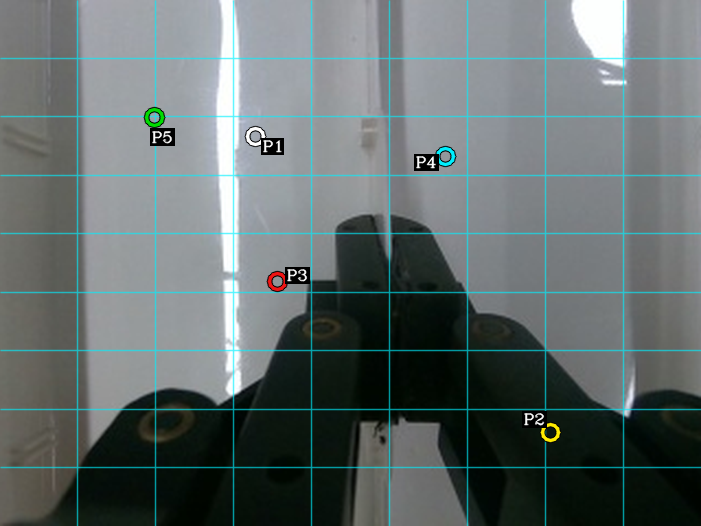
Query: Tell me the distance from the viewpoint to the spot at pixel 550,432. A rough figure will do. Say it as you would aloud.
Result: Six centimetres
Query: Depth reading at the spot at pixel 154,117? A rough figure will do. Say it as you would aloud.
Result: Eighteen centimetres
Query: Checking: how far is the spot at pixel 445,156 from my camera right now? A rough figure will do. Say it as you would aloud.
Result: Seventeen centimetres
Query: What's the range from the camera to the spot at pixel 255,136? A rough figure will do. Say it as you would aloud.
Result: Eighteen centimetres
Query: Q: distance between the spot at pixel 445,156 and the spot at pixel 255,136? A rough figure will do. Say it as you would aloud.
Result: Seven centimetres
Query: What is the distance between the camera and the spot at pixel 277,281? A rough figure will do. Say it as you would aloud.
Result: Eighteen centimetres
